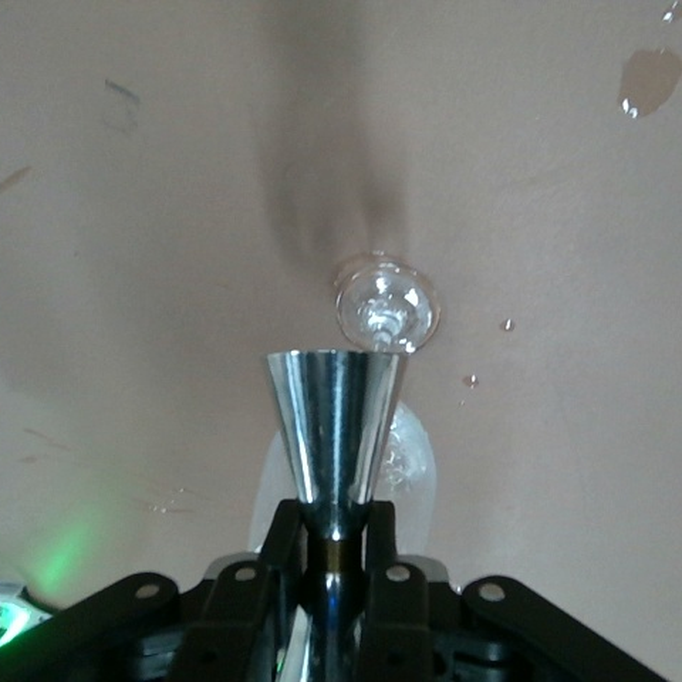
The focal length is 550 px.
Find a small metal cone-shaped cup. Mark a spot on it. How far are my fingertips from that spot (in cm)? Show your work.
Where the fingertips would meet: at (335, 555), depth ≈ 16.4 cm
Small metal cone-shaped cup: at (334, 397), depth ≈ 13.6 cm
Forward = object depth - fingertip depth = 13.6 - 16.4 = -2.8 cm
Right of the fingertips ≈ 0.2 cm
Down from the fingertips ≈ -5.0 cm
Total distance = √(forward² + right² + down²) = √((-2.8)² + 0.2² + (-5.0)²) = 5.7 cm
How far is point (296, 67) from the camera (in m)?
0.280
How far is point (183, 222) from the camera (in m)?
0.343
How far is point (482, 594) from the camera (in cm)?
11.0
